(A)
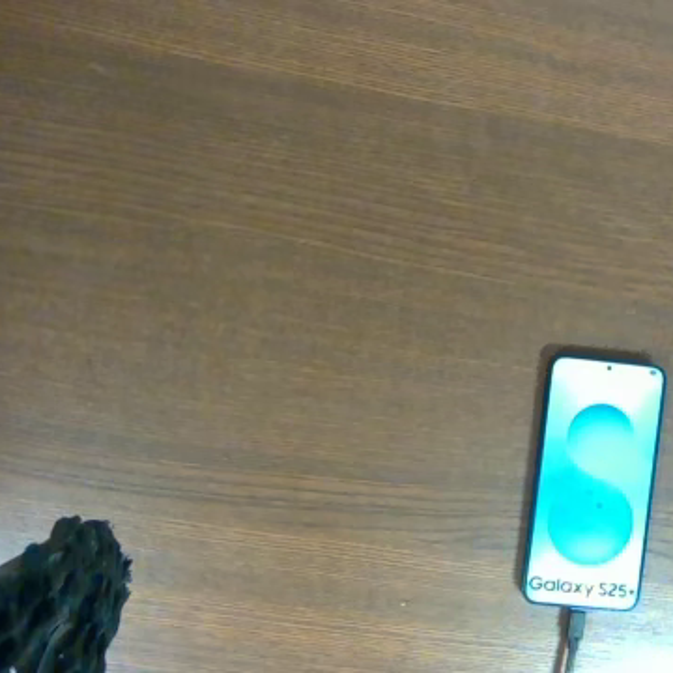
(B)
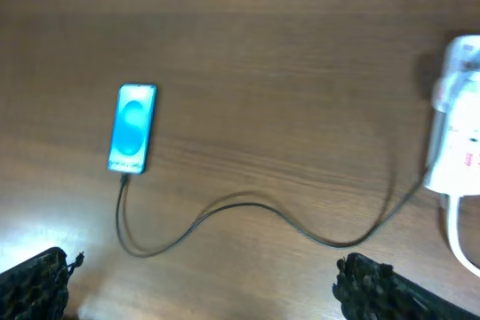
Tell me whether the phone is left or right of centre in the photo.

left

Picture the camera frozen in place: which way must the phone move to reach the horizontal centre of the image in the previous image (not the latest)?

left

